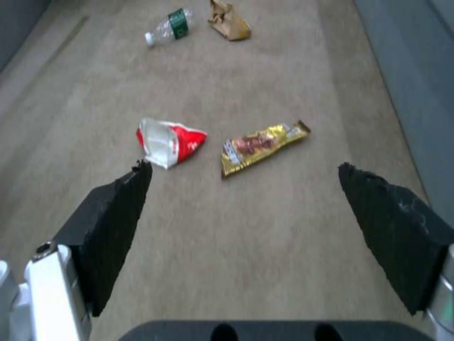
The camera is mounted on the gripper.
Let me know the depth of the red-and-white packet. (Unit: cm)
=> 50.4 centimeters
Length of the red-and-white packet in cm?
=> 14.1 centimeters
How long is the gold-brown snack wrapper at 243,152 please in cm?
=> 19.3 centimeters
